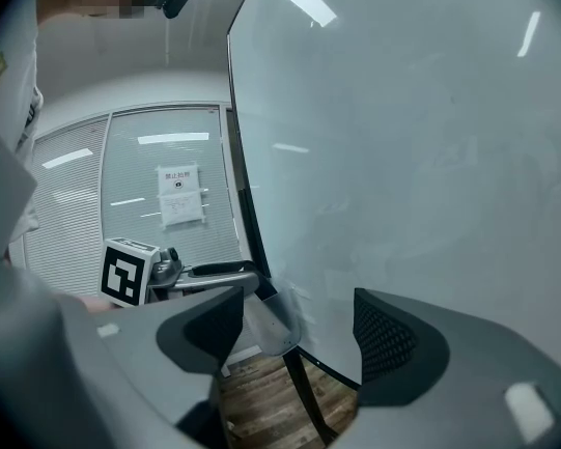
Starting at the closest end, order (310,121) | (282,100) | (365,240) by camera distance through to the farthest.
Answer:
1. (365,240)
2. (310,121)
3. (282,100)

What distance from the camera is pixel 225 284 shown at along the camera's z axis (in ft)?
0.534

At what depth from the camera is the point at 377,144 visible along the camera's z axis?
8.9 cm

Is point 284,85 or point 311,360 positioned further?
point 311,360

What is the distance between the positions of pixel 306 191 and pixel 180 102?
1.814m

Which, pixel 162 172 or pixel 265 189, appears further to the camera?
pixel 162 172

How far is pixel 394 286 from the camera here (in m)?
0.098

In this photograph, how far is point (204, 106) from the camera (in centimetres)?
126.2

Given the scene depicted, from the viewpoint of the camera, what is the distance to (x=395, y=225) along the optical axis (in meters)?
0.092

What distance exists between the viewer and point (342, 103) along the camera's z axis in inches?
3.98

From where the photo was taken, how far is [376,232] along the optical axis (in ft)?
0.345

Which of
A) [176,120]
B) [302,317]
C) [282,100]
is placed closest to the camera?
[282,100]

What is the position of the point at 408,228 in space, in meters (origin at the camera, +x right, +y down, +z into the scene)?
(0.084, 0.004, 0.084)

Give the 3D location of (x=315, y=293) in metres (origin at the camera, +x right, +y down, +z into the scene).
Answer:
(0.042, 0.086, 0.183)

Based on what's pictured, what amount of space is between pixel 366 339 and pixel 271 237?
0.657 feet

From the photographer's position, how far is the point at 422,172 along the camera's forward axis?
0.070m

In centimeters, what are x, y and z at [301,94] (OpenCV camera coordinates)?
(1.9, -13.7, 13.4)

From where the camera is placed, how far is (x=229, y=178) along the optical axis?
4.325 feet

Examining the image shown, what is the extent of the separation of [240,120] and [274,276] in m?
0.308

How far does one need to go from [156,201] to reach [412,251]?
1.445m

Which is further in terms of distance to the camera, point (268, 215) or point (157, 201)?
point (157, 201)

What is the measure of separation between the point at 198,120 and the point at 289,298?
1.686m

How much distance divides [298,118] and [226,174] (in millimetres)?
1301
